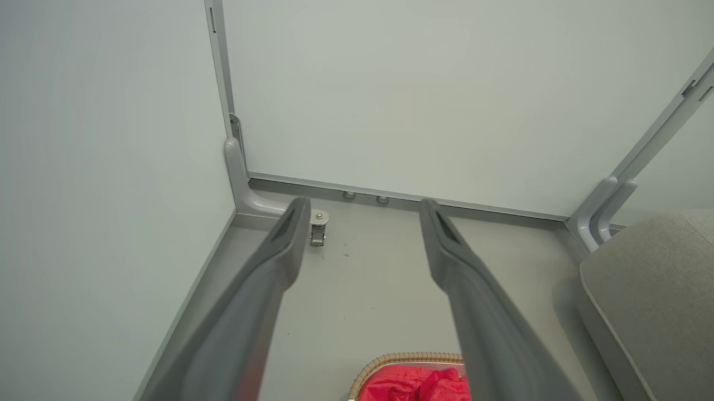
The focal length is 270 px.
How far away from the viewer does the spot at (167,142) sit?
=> Roughly 33.7 cm from the viewpoint.
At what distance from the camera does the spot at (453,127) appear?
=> 60.7 cm, roughly.
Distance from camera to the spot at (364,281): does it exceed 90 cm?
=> No.
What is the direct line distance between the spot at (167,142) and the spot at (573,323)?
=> I'd say 86.6 cm.
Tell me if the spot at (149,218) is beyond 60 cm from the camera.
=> No.
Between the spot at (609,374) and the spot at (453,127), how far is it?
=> I'd say 61.2 cm.
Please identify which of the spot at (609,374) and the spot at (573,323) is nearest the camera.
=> The spot at (609,374) is closer.
